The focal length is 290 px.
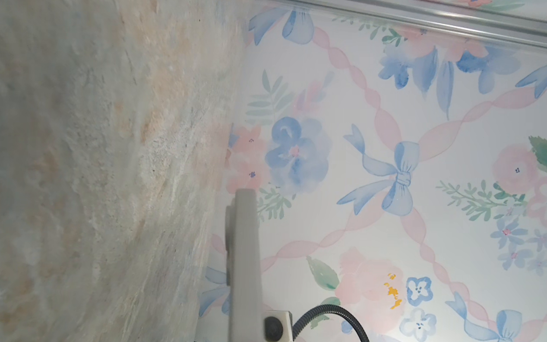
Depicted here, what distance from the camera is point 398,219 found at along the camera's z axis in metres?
0.64

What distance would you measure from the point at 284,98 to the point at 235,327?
58.6cm

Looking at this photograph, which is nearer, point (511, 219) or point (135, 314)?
point (135, 314)

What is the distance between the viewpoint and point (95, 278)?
133 millimetres

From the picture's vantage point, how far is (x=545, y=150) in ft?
2.13

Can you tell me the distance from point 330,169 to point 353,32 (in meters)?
0.25

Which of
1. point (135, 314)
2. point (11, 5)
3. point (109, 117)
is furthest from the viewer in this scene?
point (135, 314)

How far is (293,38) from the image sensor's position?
626 mm

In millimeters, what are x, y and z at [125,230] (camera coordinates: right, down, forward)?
(-89, 33, 161)

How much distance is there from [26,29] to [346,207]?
0.60 metres

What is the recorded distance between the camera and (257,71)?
0.62m

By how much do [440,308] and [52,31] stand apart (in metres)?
0.76

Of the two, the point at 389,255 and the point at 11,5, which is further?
the point at 389,255

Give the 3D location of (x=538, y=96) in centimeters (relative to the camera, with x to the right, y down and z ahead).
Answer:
(50.9, -12.8, 64.8)

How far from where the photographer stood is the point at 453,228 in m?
0.64

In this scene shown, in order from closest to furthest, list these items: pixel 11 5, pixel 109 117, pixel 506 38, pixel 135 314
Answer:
pixel 11 5 < pixel 109 117 < pixel 135 314 < pixel 506 38

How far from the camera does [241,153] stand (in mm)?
623

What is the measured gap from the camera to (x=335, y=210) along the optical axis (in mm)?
631

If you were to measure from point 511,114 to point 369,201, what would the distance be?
31.2cm

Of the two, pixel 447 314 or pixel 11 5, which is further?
pixel 447 314

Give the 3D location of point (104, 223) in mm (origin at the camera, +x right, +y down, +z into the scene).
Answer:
(-86, 25, 136)

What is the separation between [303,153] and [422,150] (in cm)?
24.1

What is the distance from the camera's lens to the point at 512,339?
64.2cm
